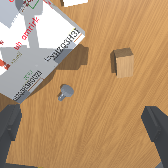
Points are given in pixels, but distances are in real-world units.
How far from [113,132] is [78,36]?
0.316m

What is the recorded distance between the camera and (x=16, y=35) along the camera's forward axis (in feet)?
0.915

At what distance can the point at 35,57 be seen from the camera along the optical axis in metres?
0.307

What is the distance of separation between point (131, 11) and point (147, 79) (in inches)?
6.00

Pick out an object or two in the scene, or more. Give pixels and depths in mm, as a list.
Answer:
- box (10, 43): 288 mm
- block (123, 62): 312 mm
- bolt (65, 92): 358 mm

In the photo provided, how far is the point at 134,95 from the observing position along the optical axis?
403mm

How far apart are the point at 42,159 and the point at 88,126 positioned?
242 millimetres

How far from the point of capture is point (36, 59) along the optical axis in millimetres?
309

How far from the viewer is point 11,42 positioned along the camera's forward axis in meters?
0.287

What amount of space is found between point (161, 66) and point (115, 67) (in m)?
0.095

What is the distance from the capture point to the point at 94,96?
0.404m

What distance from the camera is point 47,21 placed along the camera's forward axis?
0.874 feet

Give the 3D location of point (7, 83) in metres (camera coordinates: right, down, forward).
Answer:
(-0.160, -0.001, 0.343)

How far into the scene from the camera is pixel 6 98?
402 mm

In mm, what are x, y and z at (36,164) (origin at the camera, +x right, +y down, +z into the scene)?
(-174, 297, 610)
